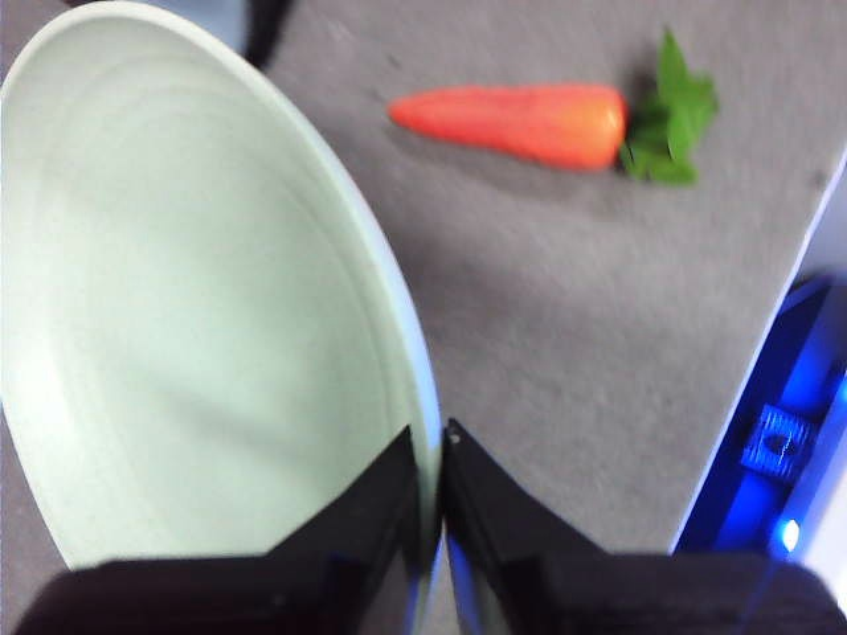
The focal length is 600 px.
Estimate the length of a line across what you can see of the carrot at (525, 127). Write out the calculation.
Actual size ≈ 12.8 cm
Endpoints: (406, 127), (625, 127)
Apparent size = 625 − 406 = 219 px
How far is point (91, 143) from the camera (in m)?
0.175
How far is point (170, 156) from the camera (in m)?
0.164
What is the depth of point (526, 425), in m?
0.330
